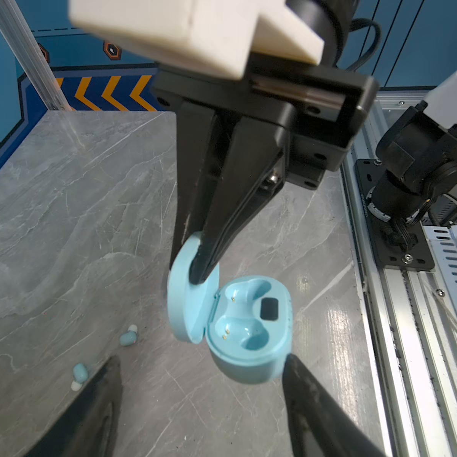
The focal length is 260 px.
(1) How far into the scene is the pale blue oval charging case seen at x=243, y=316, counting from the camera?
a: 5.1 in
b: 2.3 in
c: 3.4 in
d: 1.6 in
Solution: a: 5.1 in
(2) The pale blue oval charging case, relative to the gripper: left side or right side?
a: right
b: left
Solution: a: right
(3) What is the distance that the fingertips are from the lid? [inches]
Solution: 1.2 in
